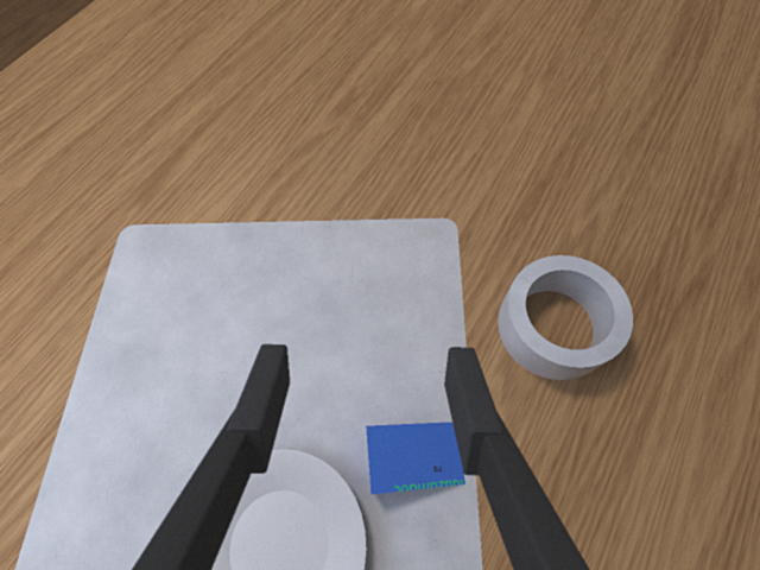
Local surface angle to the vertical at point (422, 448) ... 66°
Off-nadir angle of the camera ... 25°
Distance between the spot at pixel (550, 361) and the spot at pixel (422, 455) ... 5.3 inches
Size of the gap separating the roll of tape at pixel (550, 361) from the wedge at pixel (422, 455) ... 3.2 inches
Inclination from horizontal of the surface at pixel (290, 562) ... 0°
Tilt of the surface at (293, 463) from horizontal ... 25°
